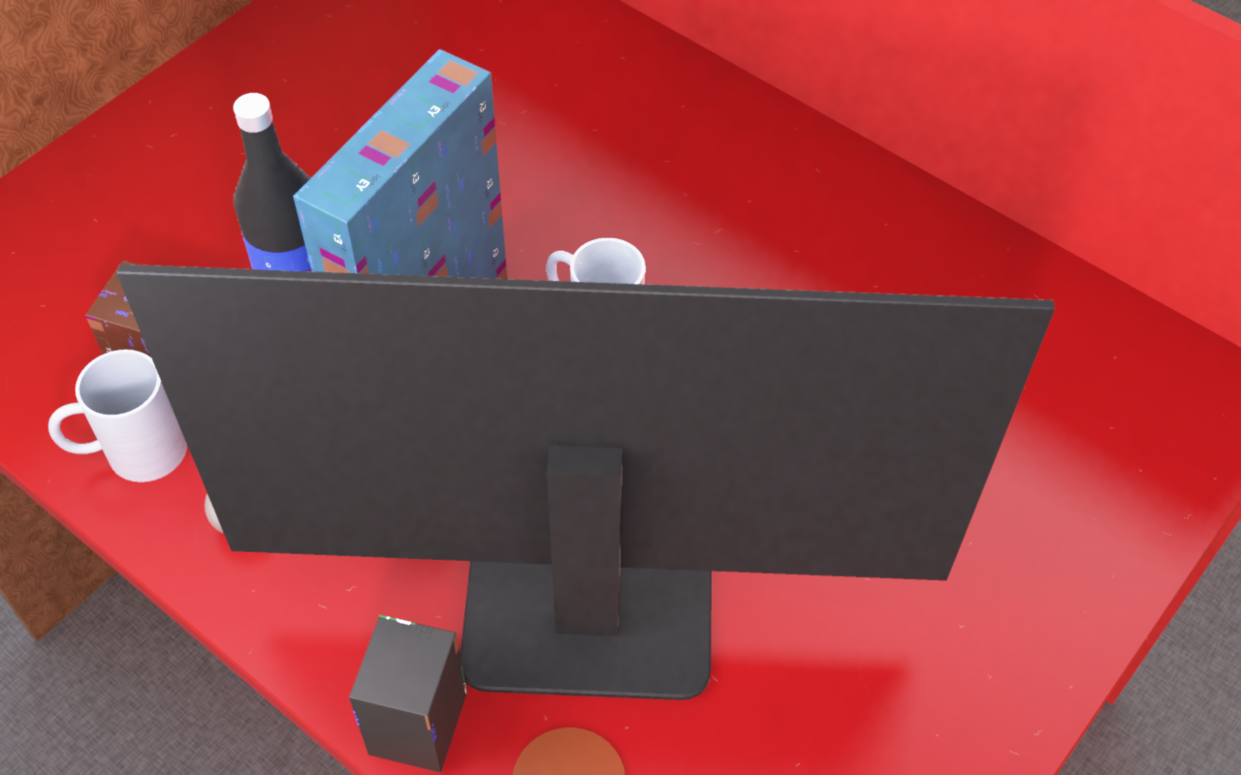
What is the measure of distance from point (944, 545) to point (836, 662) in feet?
0.555

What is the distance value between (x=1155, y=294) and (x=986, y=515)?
33.5 centimetres

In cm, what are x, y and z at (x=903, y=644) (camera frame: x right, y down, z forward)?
(25.1, 22.9, 135.8)

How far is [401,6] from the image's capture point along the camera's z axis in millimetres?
1827

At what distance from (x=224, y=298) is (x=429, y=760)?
0.460 meters

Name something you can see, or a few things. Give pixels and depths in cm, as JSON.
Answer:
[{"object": "mug", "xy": [132, 434], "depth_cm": 138.1}]

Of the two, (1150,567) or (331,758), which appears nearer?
(1150,567)

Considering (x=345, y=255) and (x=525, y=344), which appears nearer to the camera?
(x=525, y=344)

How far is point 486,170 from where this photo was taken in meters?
1.427

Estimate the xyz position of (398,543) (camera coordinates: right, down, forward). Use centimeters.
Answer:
(-18.6, 13.1, 128.1)

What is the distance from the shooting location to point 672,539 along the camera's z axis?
125.5 centimetres

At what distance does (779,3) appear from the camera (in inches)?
65.40

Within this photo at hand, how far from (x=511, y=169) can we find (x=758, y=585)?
1.858 ft

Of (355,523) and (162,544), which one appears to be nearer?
(355,523)

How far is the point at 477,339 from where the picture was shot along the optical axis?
103.9 cm

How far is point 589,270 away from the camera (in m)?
1.509

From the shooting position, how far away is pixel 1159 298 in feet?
5.184

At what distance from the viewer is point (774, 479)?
3.844 feet
